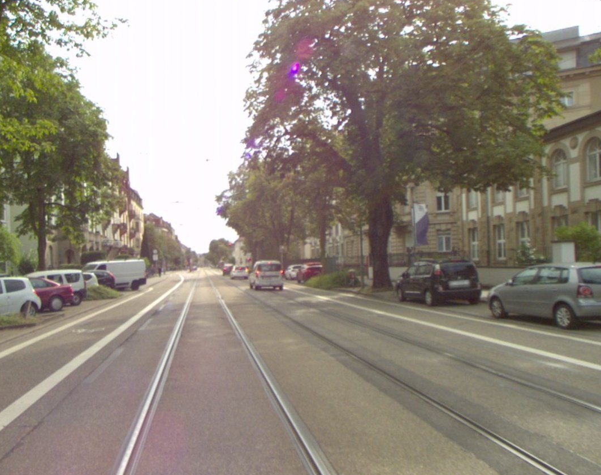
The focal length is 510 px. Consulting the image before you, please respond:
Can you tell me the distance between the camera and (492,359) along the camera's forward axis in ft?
30.0

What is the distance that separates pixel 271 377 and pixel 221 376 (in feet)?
2.40

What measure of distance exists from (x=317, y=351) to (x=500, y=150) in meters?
15.6

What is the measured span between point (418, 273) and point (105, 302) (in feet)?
46.6

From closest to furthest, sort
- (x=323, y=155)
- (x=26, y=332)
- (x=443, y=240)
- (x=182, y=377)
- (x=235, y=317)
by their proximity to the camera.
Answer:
(x=182, y=377) → (x=26, y=332) → (x=235, y=317) → (x=323, y=155) → (x=443, y=240)

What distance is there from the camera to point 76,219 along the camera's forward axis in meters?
25.8

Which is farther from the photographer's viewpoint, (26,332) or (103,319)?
(103,319)

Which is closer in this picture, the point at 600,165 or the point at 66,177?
the point at 66,177

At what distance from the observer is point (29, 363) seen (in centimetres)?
837

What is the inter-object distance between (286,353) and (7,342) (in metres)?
6.63

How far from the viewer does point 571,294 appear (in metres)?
12.5

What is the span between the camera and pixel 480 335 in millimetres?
12331

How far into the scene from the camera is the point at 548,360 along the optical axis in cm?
917

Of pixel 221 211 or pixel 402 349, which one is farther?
pixel 221 211

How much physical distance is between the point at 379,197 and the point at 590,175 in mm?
10787

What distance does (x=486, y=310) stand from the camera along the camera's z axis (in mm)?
18082

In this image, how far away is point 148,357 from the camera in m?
9.08

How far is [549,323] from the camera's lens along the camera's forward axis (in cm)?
1325

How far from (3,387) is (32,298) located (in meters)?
9.85

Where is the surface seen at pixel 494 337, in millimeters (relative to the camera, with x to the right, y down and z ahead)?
(3873, 2156, 11966)

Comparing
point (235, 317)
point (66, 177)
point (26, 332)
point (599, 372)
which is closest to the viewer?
point (599, 372)

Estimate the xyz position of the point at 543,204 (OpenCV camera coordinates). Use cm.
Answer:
(1255, -165, 3191)

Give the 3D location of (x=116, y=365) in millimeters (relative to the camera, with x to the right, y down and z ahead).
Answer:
(-3201, 2186, 8271)
